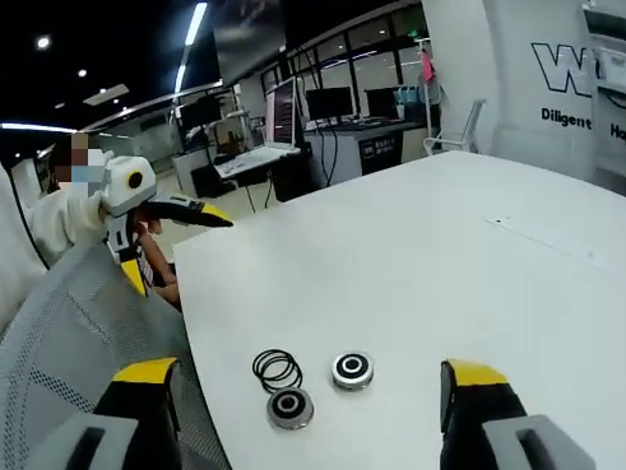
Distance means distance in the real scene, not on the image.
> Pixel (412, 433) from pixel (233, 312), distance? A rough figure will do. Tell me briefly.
Roughly 28 cm in a straight line.
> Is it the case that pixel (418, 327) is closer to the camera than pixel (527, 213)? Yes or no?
Yes
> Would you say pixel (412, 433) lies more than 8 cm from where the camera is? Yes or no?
Yes
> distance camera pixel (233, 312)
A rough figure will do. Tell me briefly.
About 36 cm.
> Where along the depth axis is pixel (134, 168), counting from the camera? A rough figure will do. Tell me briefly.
Roughly 28 cm from the viewpoint.
